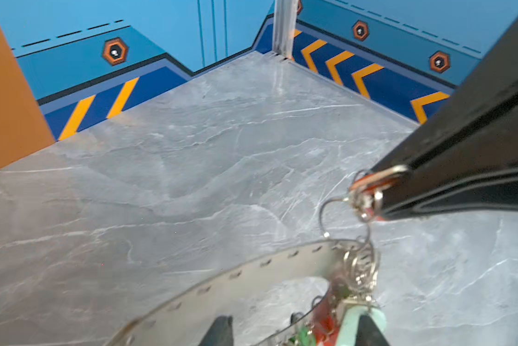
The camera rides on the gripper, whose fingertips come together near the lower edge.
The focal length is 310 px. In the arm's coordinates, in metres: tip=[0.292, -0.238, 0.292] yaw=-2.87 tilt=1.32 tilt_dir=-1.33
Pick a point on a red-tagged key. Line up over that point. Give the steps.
Red-tagged key: at (368, 184)
Going straight down, the gripper lands: below the image
Gap right in the image ≈ 0.024 m
Gap up in the image ≈ 0.036 m
Image right, in the arm's axes = (cos(yaw), sin(yaw)) = (cos(-2.87), sin(-2.87)) = (-0.963, -0.268)
Image up, in the arm's axes = (-sin(yaw), cos(yaw)) = (0.268, -0.963)
Move = gap right × image right + gap up × image up = 0.024 × (-0.963, -0.268) + 0.036 × (0.268, -0.963) = (-0.013, -0.041) m
New position = tip + move = (0.292, -0.238) + (-0.013, -0.041) = (0.279, -0.279) m
Distance to move = √((-0.013)² + (-0.041)²) = 0.043 m
Already lined up (within 0.02 m)? 0.043 ≥ 0.02, so no
